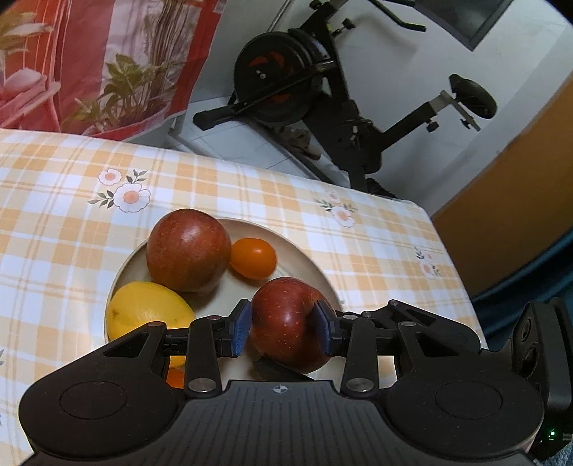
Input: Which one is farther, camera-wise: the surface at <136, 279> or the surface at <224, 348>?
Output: surface at <136, 279>
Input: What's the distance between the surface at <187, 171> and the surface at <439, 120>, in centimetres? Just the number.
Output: 118.6
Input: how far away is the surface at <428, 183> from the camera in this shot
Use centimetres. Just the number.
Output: 116.3
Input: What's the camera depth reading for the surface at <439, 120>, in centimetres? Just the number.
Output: 97.7
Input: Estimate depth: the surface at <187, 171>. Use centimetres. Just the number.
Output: 28.7
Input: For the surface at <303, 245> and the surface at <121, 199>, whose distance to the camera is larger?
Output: surface at <303, 245>
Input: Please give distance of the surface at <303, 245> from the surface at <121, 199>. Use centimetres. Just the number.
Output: 19.9
